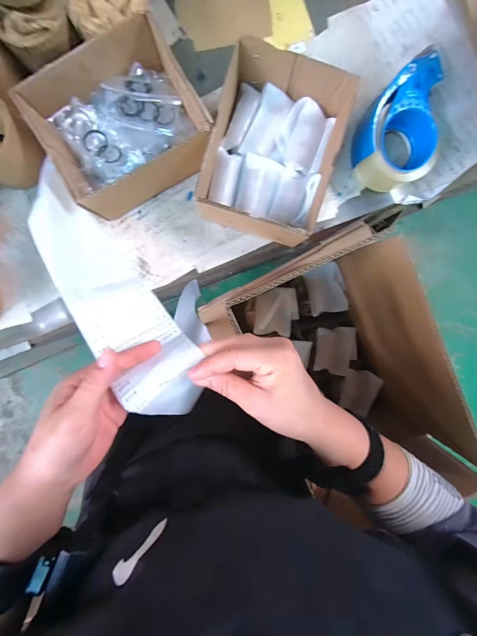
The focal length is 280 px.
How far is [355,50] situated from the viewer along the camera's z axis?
41.5cm

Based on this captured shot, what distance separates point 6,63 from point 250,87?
0.304 metres

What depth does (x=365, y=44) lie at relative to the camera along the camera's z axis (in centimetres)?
41.6

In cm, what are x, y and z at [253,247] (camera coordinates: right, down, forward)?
(2.2, -10.8, 43.3)

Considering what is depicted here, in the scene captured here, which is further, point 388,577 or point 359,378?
point 359,378

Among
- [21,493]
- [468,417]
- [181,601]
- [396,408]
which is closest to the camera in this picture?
[181,601]

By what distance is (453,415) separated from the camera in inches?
14.86

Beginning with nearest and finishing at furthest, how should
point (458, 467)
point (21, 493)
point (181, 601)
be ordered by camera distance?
point (181, 601), point (21, 493), point (458, 467)

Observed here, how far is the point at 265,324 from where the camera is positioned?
0.559 metres

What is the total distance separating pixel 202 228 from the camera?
1.389 ft

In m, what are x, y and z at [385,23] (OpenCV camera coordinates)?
(0.218, -0.437, 0.419)

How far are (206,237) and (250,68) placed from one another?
215 mm

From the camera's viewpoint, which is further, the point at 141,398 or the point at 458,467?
the point at 458,467

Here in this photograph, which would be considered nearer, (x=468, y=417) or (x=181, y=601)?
(x=181, y=601)

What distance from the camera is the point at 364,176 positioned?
0.423 meters

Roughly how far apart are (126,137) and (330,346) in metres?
0.478

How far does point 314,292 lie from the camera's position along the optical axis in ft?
1.805

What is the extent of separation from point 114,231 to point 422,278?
4.835 ft

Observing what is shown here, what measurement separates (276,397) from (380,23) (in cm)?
56.4

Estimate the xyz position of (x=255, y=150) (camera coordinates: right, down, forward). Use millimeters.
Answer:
(24, -233, 392)

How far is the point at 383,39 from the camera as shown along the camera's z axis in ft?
1.374

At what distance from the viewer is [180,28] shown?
402mm

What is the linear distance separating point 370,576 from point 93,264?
39.4cm
